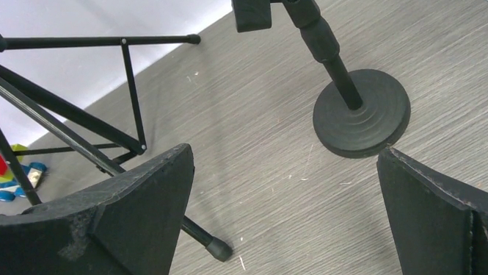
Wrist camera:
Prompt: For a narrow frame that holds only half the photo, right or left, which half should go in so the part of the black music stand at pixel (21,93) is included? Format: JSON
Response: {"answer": "left"}

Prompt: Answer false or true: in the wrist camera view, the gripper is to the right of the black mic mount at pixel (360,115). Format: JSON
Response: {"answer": "false"}

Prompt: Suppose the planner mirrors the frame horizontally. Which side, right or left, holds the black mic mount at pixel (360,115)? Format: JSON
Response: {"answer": "left"}

